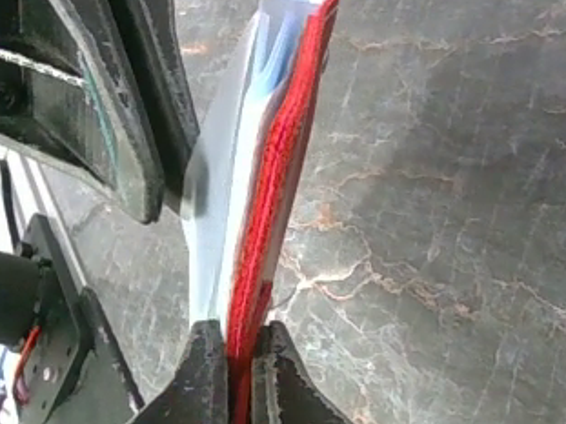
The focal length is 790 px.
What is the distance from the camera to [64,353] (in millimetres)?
477

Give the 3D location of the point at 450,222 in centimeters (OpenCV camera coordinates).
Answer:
(5.3, 0.4, 25.3)

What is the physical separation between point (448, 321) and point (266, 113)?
0.469 feet

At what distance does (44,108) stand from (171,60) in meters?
0.05

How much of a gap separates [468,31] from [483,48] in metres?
0.01

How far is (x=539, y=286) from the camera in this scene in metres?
0.22

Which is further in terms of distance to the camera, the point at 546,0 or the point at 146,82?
the point at 546,0

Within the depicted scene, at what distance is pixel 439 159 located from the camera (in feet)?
0.87

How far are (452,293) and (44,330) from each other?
0.35m

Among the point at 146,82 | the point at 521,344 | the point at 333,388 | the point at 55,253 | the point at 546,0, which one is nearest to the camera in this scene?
the point at 146,82

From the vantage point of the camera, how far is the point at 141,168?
168mm

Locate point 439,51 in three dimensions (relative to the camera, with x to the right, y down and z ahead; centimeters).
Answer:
(5.5, -5.6, 28.3)

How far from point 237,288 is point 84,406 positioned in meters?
0.36

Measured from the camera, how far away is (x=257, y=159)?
0.12m

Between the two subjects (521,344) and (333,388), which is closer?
(521,344)

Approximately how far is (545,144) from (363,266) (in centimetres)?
8.0

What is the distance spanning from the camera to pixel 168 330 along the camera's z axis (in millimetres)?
393

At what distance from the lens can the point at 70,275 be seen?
537 millimetres

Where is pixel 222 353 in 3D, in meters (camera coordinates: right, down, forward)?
(-0.009, 0.022, 0.122)

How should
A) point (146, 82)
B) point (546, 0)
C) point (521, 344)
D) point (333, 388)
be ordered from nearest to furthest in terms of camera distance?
point (146, 82) < point (521, 344) < point (546, 0) < point (333, 388)

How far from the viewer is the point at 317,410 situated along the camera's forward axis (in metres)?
0.10

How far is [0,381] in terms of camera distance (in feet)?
1.91

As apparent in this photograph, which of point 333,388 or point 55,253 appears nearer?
point 333,388
